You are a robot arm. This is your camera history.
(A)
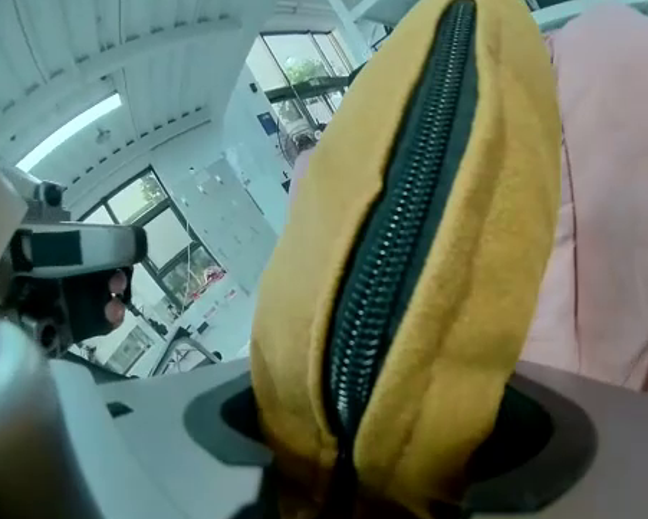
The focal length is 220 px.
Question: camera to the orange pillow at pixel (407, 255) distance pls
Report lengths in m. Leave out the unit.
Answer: 0.06

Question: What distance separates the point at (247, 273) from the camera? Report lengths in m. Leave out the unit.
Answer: 3.38

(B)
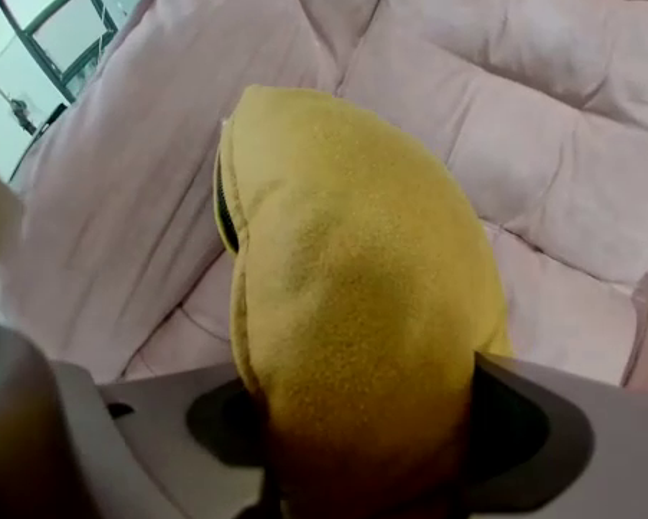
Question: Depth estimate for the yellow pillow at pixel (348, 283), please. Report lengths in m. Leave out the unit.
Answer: 0.06

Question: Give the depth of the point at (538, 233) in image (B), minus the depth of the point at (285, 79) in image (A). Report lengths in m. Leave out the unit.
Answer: -4.16

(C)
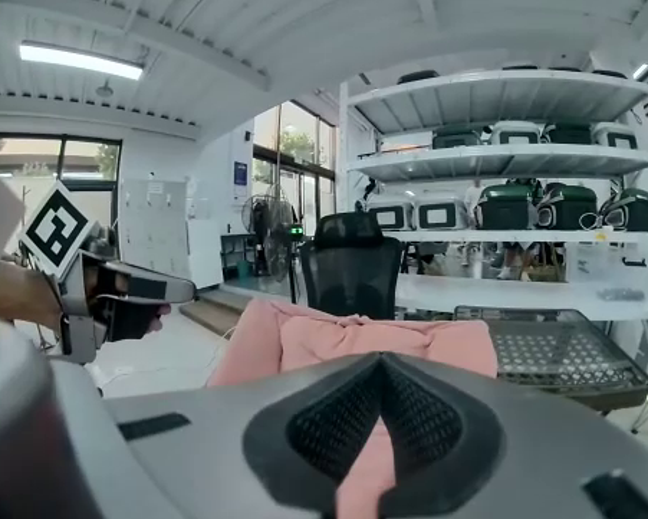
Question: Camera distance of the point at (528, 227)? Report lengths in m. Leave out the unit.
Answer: 0.80

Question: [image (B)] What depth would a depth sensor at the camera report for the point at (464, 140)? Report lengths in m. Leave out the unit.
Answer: 0.16

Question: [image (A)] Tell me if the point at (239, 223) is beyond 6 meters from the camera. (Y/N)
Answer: N

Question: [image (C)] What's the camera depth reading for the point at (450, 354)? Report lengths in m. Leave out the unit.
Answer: 0.35

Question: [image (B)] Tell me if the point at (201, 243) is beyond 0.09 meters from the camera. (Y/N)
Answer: Y

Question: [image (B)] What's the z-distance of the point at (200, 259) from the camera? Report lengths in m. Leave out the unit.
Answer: 0.18

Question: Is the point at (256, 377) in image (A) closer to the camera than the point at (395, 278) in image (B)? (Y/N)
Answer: N

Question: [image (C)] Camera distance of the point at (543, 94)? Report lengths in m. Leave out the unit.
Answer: 0.62

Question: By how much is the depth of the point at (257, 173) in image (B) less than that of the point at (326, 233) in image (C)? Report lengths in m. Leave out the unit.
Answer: 1.05

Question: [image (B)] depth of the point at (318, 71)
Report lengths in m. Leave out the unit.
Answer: 0.17

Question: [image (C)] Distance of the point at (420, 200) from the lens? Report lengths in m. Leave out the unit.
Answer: 1.22

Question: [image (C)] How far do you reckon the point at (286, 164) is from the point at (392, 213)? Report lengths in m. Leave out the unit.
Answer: 4.95

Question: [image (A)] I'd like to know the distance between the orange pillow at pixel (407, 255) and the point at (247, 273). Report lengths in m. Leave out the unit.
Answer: 3.53

